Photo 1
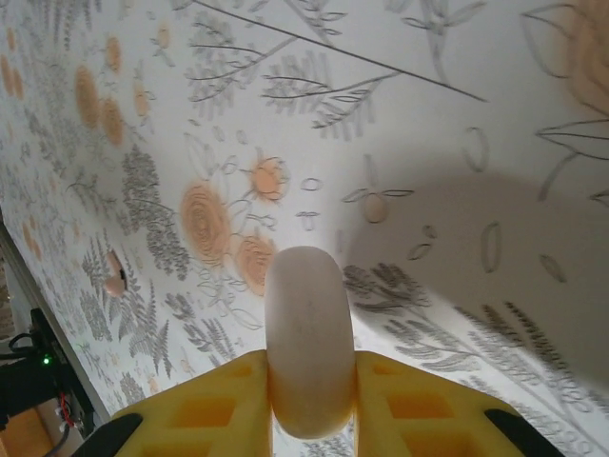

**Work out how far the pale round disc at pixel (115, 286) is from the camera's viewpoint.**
about 26.4 centimeters

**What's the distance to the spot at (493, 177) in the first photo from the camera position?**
about 8.9 centimeters

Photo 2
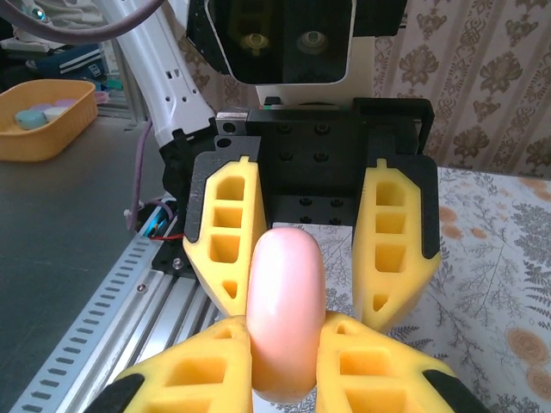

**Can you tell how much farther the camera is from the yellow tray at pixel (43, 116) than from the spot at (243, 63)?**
about 56.0 centimeters

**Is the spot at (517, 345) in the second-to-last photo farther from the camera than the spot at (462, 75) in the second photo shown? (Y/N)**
N

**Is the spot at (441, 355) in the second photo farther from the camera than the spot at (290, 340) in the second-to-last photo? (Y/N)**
Y

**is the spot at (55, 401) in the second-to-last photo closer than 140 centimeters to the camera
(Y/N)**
Y

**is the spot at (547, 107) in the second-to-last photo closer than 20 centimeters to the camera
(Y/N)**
Y

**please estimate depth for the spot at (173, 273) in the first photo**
about 21.5 centimeters

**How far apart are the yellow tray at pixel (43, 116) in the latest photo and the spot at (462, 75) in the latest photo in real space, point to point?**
about 81.6 centimeters

